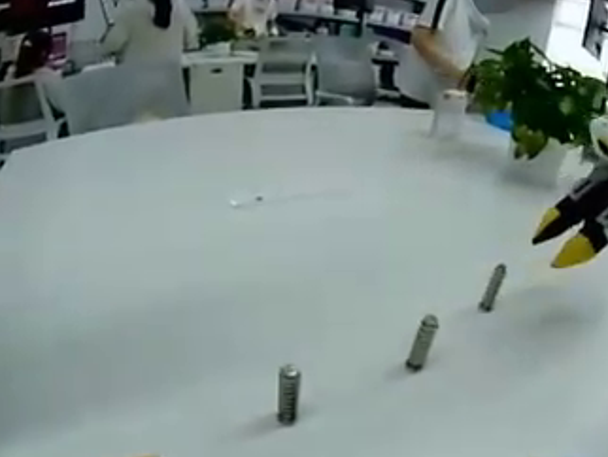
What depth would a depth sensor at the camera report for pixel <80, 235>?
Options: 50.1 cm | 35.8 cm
50.1 cm
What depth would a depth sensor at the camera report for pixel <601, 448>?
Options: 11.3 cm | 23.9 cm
23.9 cm
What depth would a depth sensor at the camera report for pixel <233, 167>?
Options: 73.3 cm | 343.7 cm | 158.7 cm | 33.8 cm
73.3 cm
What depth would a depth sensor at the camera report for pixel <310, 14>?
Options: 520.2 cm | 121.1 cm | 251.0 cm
520.2 cm
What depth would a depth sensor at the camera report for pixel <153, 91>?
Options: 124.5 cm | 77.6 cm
124.5 cm
